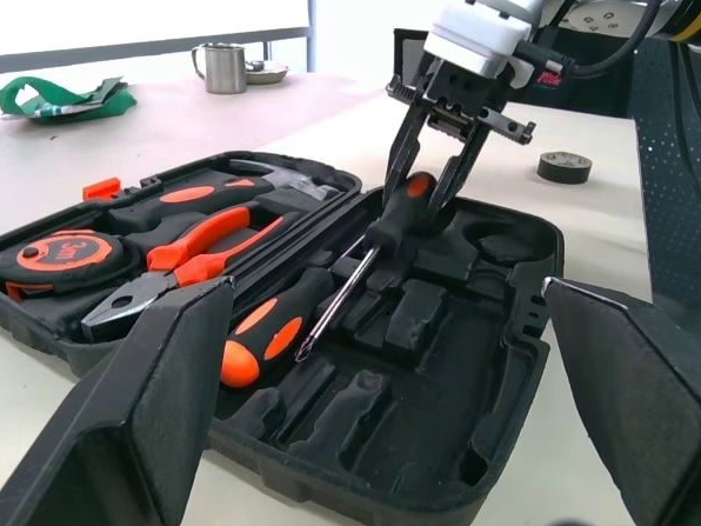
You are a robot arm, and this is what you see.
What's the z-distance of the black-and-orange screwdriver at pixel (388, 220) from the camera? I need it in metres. about 0.279 m
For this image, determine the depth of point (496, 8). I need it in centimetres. about 24.4 cm
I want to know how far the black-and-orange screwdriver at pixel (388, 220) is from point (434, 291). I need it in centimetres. about 6.0 cm
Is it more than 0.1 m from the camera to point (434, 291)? yes
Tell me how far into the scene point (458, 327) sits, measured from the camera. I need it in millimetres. about 236 mm
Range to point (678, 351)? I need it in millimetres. about 66 mm
